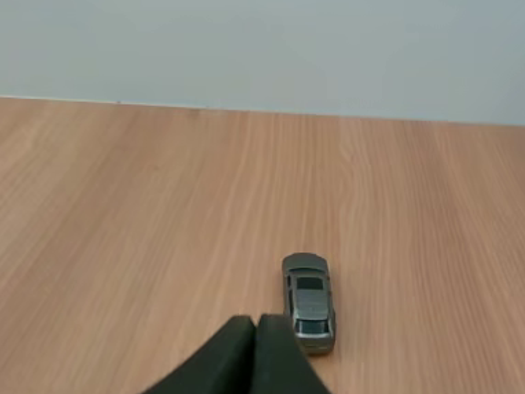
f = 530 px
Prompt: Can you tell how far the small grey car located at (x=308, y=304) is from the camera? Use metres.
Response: 0.269 metres

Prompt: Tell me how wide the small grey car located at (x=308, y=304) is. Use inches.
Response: 1.0 inches

